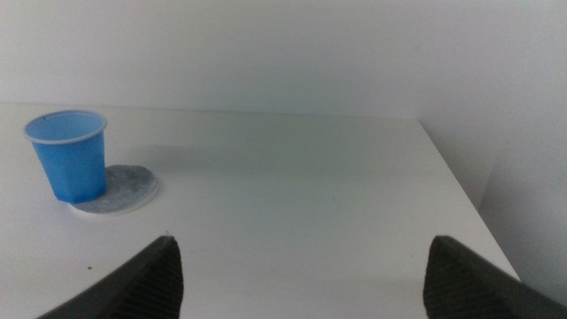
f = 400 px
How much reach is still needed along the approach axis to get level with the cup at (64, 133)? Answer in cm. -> About 28.2 cm.
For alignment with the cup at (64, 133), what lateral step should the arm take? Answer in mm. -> 225 mm left.
